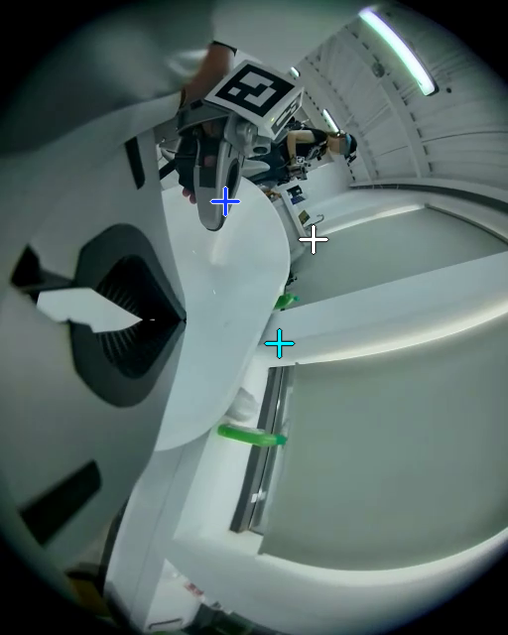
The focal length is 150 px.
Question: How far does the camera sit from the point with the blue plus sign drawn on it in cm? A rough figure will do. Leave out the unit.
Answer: 15

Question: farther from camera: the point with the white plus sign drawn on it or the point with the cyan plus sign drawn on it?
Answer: point with the white plus sign drawn on it

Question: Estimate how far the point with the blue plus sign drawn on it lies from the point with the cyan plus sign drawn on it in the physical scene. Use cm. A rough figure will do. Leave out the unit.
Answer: 54

